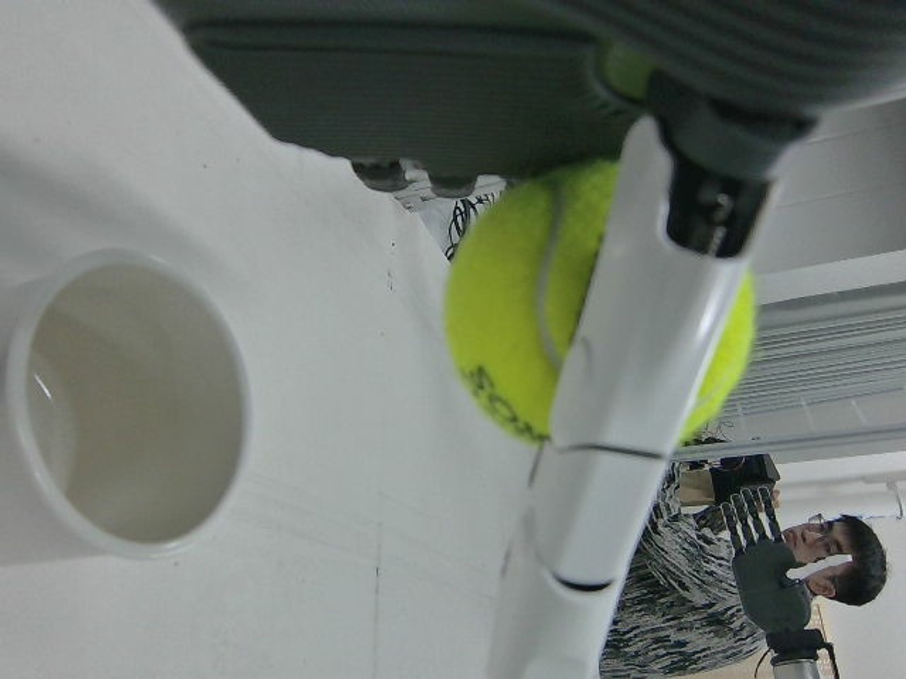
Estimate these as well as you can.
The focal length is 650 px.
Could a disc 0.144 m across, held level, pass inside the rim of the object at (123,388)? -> no
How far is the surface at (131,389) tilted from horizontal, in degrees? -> 86 degrees
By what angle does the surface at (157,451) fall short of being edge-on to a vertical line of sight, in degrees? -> 4 degrees
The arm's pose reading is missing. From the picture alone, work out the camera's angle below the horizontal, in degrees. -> 17 degrees
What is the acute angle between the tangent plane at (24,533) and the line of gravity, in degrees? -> 3 degrees
